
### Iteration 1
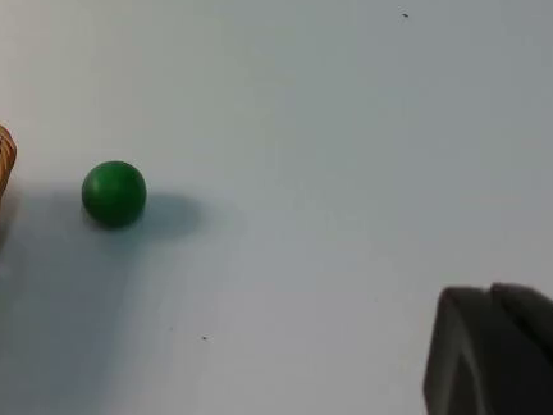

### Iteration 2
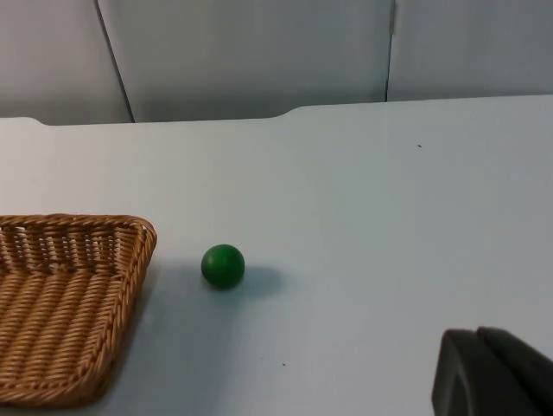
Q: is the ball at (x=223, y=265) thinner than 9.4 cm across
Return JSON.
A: {"value": true}
